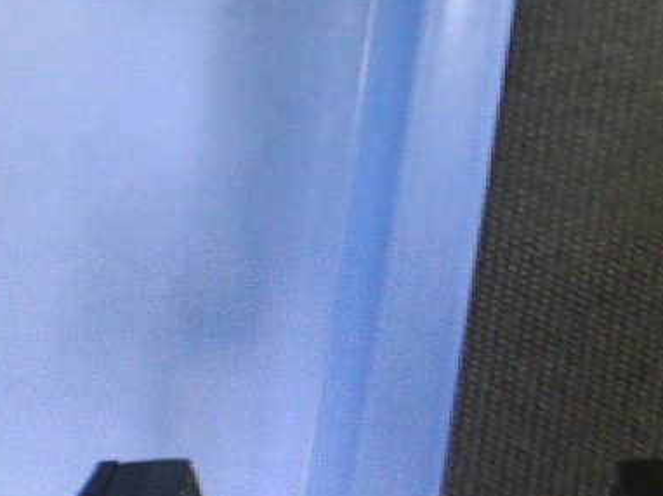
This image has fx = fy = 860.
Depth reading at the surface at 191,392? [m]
0.155 m
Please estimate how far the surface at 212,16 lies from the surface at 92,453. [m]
0.079 m
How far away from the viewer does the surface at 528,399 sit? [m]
0.183 m
